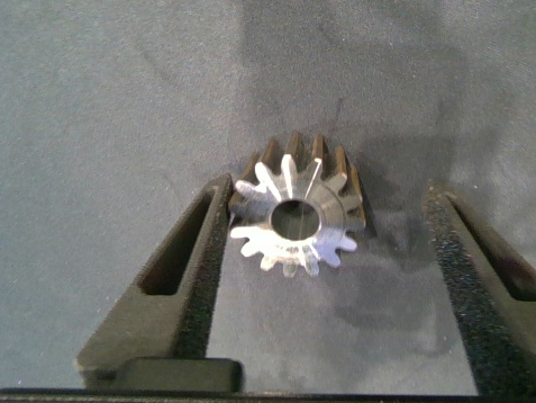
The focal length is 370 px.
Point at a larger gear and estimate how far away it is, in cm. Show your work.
Pixel: (296, 202)
Opposite edges: (294, 133), (299, 266)
Size in the image = sqrt((299 - 294)^2 + (266 - 133)^2) = 133 px
Actual size ≈ 4.4 cm
Distance from the camera = focal length * actual size / size in the image = 370 * 4.4 / 133 = 12.2 cm
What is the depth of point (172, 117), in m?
0.13
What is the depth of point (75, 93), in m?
0.12
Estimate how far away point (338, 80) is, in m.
0.12
